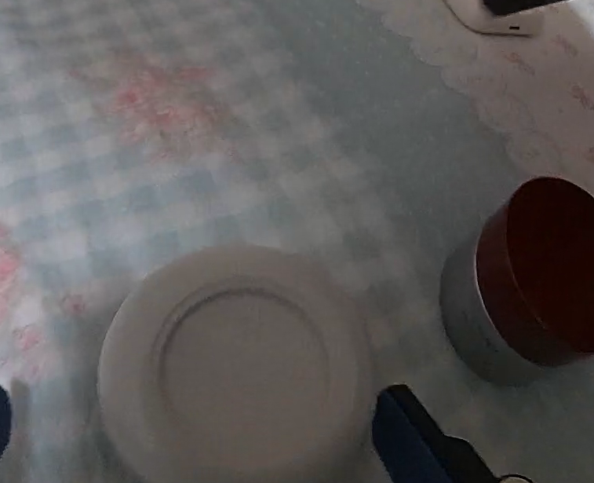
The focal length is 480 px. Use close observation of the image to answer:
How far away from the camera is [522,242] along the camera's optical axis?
0.12m

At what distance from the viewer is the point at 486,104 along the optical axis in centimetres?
18.5

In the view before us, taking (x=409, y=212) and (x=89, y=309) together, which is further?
(x=409, y=212)

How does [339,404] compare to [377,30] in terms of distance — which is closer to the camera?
[339,404]

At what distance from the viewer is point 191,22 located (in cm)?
17.8

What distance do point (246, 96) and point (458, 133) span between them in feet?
0.26

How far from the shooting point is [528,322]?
11.3 cm

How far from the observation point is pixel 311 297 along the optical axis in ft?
0.31

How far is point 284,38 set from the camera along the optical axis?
7.13 inches

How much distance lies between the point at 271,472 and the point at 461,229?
105 mm

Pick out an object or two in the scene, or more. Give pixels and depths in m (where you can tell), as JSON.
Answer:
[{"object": "dark red lid", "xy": [545, 282], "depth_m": 0.114}, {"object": "case", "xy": [465, 3], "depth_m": 0.209}, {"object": "round white jar", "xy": [233, 376]}]

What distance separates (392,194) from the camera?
0.15 metres

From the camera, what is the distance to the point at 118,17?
175mm

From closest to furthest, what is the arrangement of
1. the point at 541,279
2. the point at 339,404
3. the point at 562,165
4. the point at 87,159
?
the point at 339,404 → the point at 541,279 → the point at 87,159 → the point at 562,165

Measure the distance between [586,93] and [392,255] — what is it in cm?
15.9

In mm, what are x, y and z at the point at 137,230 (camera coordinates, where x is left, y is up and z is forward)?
(46, 3, 134)

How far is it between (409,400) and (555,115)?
0.524 feet

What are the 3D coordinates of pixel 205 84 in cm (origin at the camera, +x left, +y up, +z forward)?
(3.1, 5.6, 16.3)
